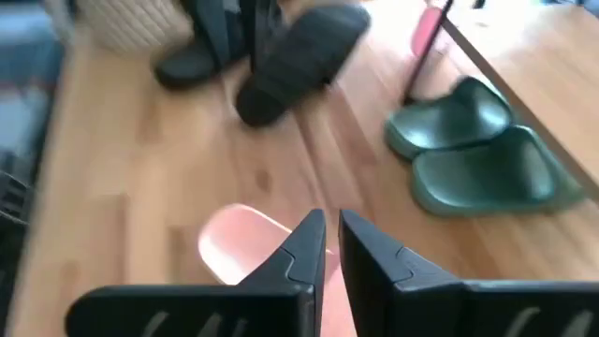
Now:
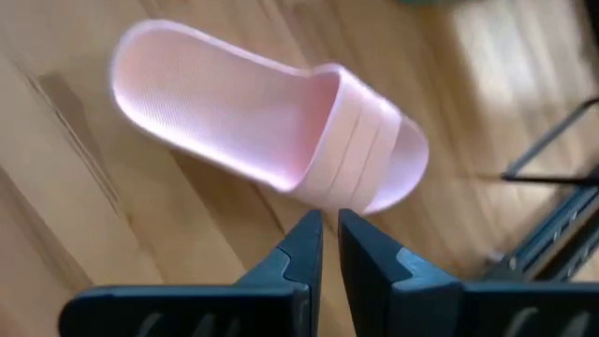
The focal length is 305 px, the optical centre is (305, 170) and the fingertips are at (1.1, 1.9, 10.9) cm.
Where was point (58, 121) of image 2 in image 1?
[167, 255]
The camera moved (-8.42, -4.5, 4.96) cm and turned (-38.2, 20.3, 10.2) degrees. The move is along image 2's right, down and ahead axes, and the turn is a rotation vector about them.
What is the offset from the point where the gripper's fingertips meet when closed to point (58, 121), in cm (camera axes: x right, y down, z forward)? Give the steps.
Match in image 1: (167, 255)
Lens distortion: small
Corrected for the turn = (167, 255) rotated by (38.2, -20.3, -10.2) degrees = (2, 80)
Parallax in x = 2 − 58 = -56 px
Pixels from centre = 2 − 305 = -303 px
Depth = (focal length × move right − pixels from centre × move ahead) ÷ parallax = (305 × (-8.42) − (-303) × 4.96) ÷ (-56) = (-2568.1 − (-1502.88)) ÷ (-56) = -1065.22 ÷ (-56) = 19.0 cm
Right of the camera ≈ -15.6 cm
Down from the camera ≈ -3.1 cm
Offset = (right, down, depth) − fingertips = (-15.6, -3.1, 19.0) − (1.1, 1.9, 10.9) = (-16.7, -5.0, 8.1) cm
Between the fingers? no
